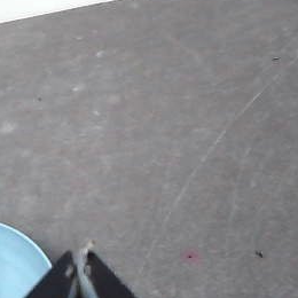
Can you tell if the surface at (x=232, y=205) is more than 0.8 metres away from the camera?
no
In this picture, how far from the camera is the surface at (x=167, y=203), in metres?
0.341 metres
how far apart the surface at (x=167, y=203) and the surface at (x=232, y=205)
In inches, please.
1.6 inches
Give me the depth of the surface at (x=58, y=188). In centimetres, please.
37.6 centimetres
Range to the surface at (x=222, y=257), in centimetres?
29.5 centimetres
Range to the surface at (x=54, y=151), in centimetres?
42.1 centimetres
